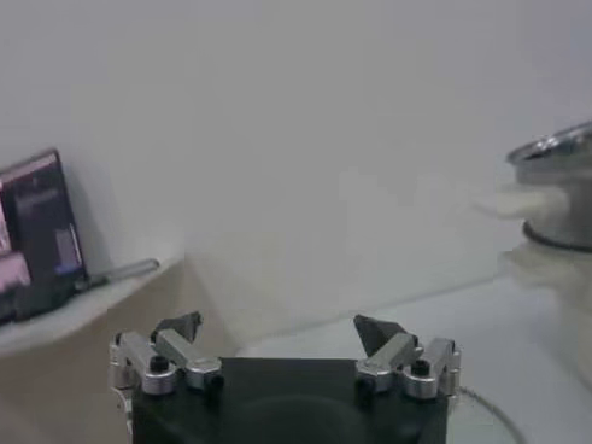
**How far is the point at (x=417, y=92) from where the picture was taken? I need it in centimeters. Number only.**
65.5

**closer to camera: the point at (x=99, y=105) or the point at (x=241, y=386)?**
point at (x=241, y=386)

**Calculate the distance from the point at (x=99, y=105) to the point at (x=241, y=386). I need it in centimeters. Number only.**
72.4

**Give me the range from the camera to the point at (x=165, y=93). I need it in centimeters. Number only.**
70.1

**Depth estimate for the point at (x=52, y=239), please. I need it in centimeters. Number only.**
71.4

**Please report the distance between the lens and the point at (x=261, y=202). I need it in centimeters. Number only.**
70.8

**At what distance from the camera does the point at (x=452, y=225) appear? I need it in centimeters. Number only.**
67.5

